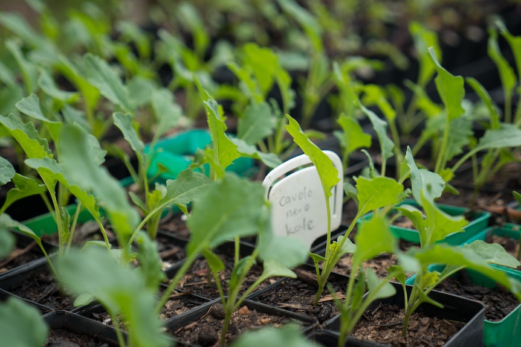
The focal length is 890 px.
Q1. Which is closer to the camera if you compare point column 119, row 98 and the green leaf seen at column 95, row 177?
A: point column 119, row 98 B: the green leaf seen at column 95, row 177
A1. B

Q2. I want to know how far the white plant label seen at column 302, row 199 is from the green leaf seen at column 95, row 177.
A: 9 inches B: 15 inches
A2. A

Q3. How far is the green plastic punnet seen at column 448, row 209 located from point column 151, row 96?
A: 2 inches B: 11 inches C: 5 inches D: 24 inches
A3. B

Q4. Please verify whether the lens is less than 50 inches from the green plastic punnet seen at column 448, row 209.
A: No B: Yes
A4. B

